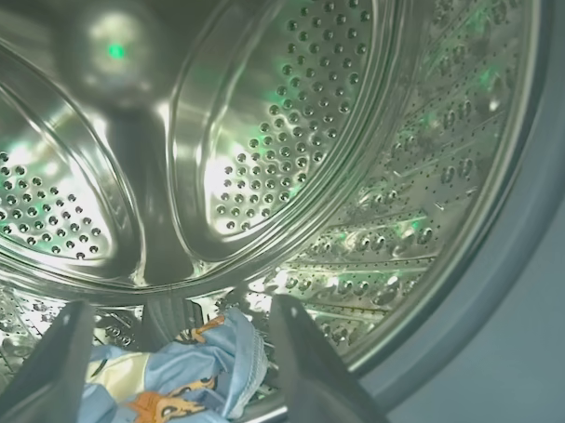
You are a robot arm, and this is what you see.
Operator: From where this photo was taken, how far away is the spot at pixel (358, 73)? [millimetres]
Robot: The depth is 454mm.
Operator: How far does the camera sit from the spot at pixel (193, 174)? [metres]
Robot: 0.446m.
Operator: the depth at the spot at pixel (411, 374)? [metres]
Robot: Depth: 0.187m.
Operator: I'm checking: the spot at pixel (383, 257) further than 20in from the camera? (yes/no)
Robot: No
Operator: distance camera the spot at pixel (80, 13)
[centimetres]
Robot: Around 36.0cm.
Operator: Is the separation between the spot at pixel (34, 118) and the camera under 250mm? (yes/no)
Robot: No
